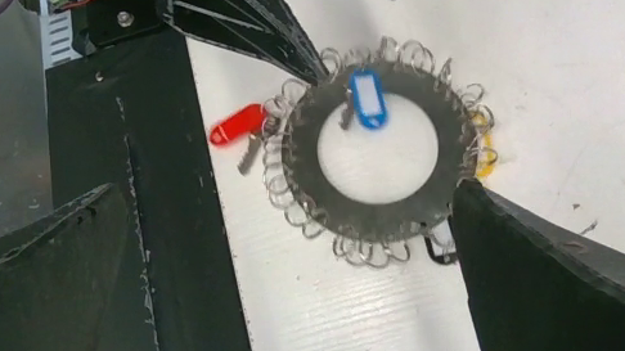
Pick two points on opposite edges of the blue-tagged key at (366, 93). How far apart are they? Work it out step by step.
Actual size ≈ 4.7 cm
Edge pixels: (362, 69), (373, 129)
Size in the image = √((373 − 362)² + (129 − 69)²) = 61 px
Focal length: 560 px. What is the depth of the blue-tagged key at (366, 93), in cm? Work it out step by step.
Distance from the camera = focal length × actual size ÷ size in the image = 560 × 4.7 ÷ 61 = 43.1 cm
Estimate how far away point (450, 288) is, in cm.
35.8
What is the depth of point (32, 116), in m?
0.459
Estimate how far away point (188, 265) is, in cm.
39.0
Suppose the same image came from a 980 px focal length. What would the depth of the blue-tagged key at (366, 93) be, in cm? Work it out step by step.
Distance from the camera = focal length × actual size ÷ size in the image = 980 × 4.7 ÷ 61 = 75.5 cm
